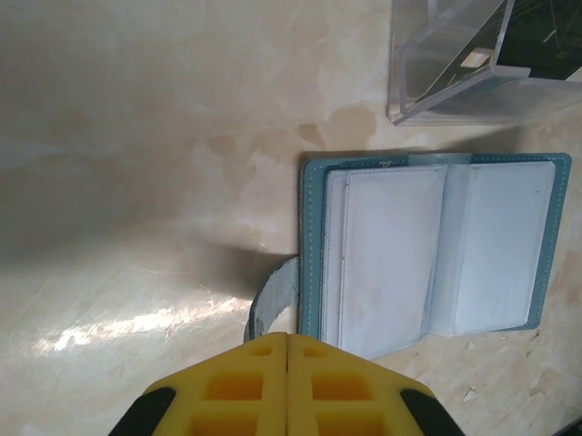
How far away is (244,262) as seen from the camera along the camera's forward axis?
143 mm

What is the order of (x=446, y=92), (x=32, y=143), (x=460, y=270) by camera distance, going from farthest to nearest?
(x=460, y=270)
(x=446, y=92)
(x=32, y=143)

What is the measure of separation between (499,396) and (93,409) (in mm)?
285

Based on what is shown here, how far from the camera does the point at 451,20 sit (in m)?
0.14

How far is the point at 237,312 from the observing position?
147mm

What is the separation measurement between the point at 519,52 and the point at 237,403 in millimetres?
165

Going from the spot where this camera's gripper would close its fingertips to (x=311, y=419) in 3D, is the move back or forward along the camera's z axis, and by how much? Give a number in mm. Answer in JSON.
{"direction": "back", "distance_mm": 37}

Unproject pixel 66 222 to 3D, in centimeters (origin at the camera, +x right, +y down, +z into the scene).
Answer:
(-6.8, 0.1, 11.1)

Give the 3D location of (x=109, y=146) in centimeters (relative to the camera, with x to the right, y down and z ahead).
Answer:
(-5.5, -2.3, 11.2)

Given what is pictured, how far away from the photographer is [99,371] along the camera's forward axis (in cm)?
12.6

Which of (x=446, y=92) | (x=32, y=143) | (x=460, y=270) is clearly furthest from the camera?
(x=460, y=270)

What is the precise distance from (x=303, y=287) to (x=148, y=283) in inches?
2.47

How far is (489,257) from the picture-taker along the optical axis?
7.42 inches

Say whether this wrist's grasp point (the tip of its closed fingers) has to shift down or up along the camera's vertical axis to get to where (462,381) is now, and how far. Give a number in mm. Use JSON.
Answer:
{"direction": "down", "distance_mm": 76}

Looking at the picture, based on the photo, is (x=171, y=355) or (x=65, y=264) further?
(x=171, y=355)

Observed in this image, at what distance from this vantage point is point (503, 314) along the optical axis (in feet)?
0.66

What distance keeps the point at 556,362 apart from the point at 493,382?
0.309 ft

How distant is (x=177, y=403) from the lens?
0.06 meters

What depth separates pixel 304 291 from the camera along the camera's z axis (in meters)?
0.15

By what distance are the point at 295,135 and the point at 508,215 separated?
0.410ft

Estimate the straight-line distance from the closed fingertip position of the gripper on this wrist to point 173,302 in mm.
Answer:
58

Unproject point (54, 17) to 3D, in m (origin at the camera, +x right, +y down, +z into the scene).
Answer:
(-0.064, -0.057, 0.098)

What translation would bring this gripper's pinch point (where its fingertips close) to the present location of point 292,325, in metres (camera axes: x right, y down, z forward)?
(0.003, 0.013, 0.068)

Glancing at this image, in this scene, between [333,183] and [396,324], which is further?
[396,324]

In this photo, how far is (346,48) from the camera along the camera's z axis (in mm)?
143

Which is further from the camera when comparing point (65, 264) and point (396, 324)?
point (396, 324)
